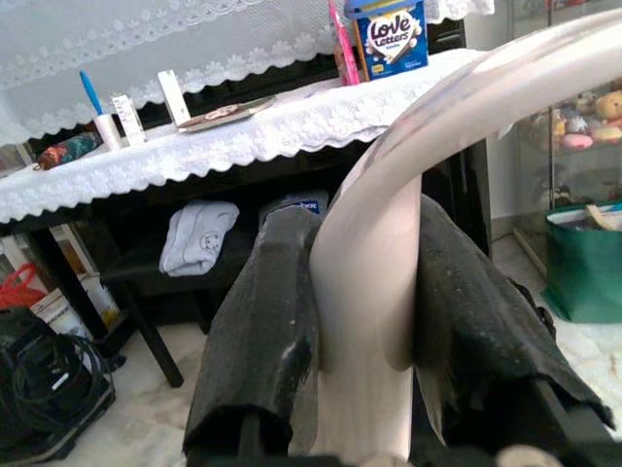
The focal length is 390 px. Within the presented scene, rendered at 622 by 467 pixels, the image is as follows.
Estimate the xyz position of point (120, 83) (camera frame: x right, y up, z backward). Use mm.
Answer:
(-561, 411, -1120)

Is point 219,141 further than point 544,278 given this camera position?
No

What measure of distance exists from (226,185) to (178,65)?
42.1cm

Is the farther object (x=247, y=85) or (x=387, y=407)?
(x=247, y=85)

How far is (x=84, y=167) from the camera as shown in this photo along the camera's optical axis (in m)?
0.960

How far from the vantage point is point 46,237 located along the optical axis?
120.6 cm

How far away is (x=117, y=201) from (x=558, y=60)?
106.5 cm

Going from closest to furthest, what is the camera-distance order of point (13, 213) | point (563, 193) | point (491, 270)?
point (491, 270) → point (13, 213) → point (563, 193)

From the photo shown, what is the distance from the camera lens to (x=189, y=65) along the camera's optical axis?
3.519 feet

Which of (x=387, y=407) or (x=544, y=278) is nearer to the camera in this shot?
(x=387, y=407)

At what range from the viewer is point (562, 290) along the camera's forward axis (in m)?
1.040

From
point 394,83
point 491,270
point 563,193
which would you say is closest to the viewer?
point 491,270

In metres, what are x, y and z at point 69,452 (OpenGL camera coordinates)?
(-0.672, -0.625, -1.054)

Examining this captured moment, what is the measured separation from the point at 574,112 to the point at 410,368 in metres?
1.428

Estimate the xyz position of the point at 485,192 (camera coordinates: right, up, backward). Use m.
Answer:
(0.414, 0.080, -0.937)

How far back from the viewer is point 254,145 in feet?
2.831

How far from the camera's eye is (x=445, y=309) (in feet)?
0.196

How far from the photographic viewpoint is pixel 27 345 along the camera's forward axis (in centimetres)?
99.9

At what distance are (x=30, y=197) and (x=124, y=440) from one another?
701 millimetres

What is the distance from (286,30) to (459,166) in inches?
22.13

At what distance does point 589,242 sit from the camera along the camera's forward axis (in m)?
0.956

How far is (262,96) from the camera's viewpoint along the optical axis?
108.9cm

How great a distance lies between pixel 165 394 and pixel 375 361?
4.244 ft
